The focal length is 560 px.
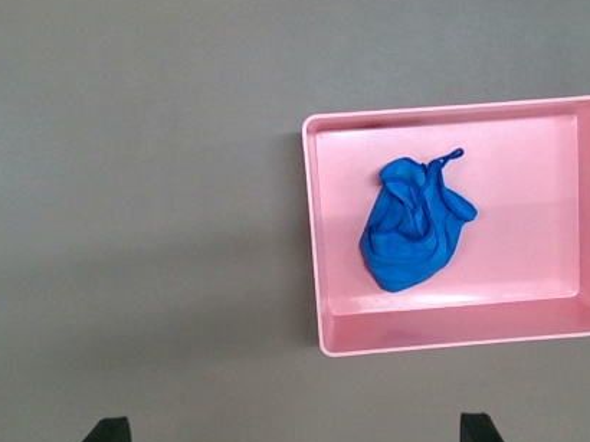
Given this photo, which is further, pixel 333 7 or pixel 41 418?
pixel 41 418

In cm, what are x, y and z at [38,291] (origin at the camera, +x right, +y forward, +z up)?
(-30.0, 67.0, -8.3)

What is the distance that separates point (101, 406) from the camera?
2.252 ft

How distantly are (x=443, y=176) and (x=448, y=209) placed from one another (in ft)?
0.142

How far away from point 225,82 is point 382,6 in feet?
0.629

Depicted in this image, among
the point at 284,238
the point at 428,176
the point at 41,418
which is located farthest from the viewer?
the point at 41,418

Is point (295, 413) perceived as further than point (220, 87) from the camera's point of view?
Yes

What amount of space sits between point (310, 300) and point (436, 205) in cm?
18.4

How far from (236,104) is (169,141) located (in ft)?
0.287

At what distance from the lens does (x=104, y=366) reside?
67.9 centimetres

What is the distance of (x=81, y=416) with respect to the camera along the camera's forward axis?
0.690m

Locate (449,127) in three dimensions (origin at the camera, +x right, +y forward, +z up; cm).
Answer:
(17.5, 61.8, 10.6)

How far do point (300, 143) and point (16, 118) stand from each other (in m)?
0.319

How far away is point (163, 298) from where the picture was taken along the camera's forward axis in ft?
2.177

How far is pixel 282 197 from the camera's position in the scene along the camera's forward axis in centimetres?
64.0

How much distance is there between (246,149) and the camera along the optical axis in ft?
2.081

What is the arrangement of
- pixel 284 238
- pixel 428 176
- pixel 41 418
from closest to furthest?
pixel 428 176 → pixel 284 238 → pixel 41 418

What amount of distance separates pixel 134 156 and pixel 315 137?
20.6 cm

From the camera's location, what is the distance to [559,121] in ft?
2.002

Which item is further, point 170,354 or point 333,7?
point 170,354

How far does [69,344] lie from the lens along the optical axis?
678 millimetres

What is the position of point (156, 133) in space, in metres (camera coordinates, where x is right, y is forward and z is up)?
(-0.155, 0.637, 0.099)

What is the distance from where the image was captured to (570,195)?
62.1cm
